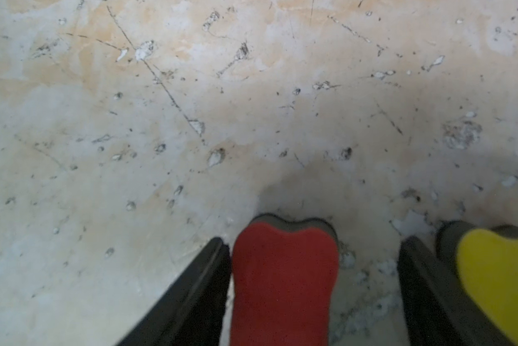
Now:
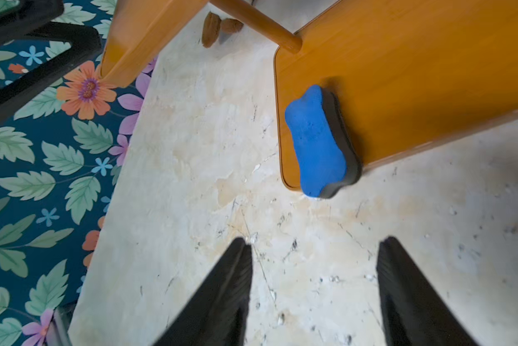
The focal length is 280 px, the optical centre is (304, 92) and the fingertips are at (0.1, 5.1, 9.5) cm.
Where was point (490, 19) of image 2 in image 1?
out of view
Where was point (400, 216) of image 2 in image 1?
[424, 2]
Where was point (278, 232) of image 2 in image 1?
[206, 36]
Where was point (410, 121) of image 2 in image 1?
out of view
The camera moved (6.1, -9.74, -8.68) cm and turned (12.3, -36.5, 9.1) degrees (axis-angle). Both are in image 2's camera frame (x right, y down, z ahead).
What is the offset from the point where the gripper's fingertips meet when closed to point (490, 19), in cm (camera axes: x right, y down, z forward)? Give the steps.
Match in image 1: out of view, so can't triangulate
Estimated depth ~ 15.8 cm
Right of the camera ~ 10.4 cm
Down from the camera ~ -3.8 cm
From the fingertips = (right, down, depth) - fingertips = (10.4, -3.8, 15.8) - (0.1, 5.1, 9.5) = (10.3, -8.9, 6.3) cm
Would the fingertips close on that exact spot? no
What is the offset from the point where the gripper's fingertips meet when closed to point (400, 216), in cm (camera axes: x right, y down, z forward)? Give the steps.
Match in image 1: (424, 2)
Lens distortion: small
Corrected for the turn = (424, 2) rotated by (-12.3, 36.5, -9.1) degrees = (720, -22)
Shift in x = 720 - 400 = 320 px
Pixels from centre = 720 - 304 = 416 px
Depth = (focal length * move right - pixels from centre * move ahead) / shift = (280 * 6.1 - 416 * (-8.68)) / 320 = (1708 - (-3610.88)) / 320 = 5318.88 / 320 = 16.6 cm
Right of the camera ~ 5.6 cm
Down from the camera ~ 6.8 cm
From the fingertips = (right, down, depth) - fingertips = (5.6, 6.8, 16.6) - (0.1, 5.1, 9.5) = (5.5, 1.7, 7.1) cm
Would the fingertips close on that exact spot? no
